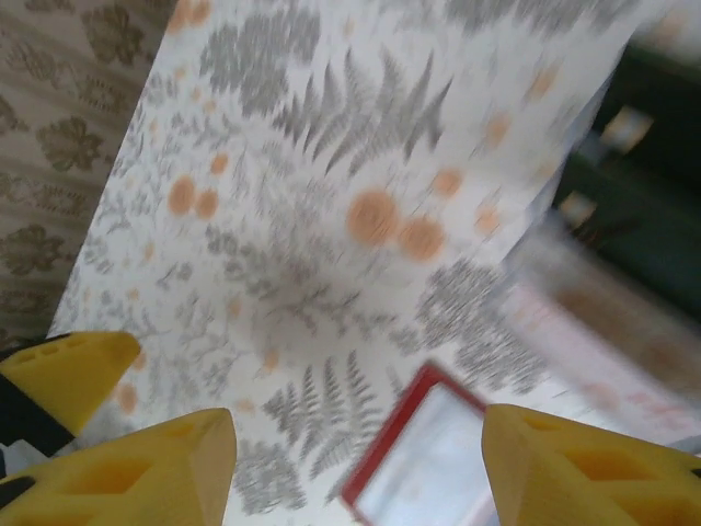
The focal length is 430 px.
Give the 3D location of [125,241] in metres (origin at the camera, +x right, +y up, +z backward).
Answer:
(-0.243, 0.022, -0.453)

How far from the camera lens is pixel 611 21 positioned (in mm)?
236

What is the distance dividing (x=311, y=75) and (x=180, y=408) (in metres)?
0.30

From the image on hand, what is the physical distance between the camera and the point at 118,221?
1.531 feet

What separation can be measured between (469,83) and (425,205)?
8.4 centimetres

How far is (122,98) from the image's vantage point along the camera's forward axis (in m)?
0.54

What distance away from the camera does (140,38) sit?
1.727 feet

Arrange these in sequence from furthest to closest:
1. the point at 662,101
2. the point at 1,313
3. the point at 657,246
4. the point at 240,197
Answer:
the point at 1,313 → the point at 240,197 → the point at 657,246 → the point at 662,101

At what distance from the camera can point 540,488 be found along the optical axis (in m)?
0.07

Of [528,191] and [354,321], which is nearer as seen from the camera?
[528,191]

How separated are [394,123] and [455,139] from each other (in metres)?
0.05

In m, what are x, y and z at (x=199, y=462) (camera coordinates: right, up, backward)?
(-0.027, -0.035, -0.075)

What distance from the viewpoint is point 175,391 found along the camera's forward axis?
37.5 centimetres

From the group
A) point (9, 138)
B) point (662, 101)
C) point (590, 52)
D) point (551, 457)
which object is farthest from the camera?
point (9, 138)

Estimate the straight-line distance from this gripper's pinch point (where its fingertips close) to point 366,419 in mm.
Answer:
194

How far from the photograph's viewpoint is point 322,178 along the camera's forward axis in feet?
1.07

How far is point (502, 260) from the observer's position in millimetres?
247

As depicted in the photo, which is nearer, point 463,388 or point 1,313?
point 463,388

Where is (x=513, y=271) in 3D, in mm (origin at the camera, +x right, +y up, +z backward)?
(91, -5, -243)

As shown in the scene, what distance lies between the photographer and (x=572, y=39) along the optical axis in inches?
9.68

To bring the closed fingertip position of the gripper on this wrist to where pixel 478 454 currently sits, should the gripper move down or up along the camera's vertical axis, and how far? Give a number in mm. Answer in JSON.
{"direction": "down", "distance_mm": 71}

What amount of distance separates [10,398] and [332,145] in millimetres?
250

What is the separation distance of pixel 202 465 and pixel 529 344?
0.655 feet

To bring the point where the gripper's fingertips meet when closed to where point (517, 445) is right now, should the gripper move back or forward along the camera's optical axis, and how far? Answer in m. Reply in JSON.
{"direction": "back", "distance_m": 0.018}

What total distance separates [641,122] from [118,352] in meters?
0.27

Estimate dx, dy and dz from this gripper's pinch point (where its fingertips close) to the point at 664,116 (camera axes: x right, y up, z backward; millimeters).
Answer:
(94, 81, -37)

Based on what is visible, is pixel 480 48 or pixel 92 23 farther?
pixel 92 23
